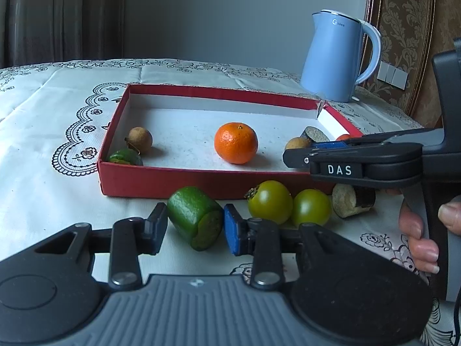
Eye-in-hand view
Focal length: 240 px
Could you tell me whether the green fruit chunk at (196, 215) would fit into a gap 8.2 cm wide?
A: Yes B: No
A
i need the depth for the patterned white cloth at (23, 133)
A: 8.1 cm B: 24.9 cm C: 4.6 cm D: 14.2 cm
B
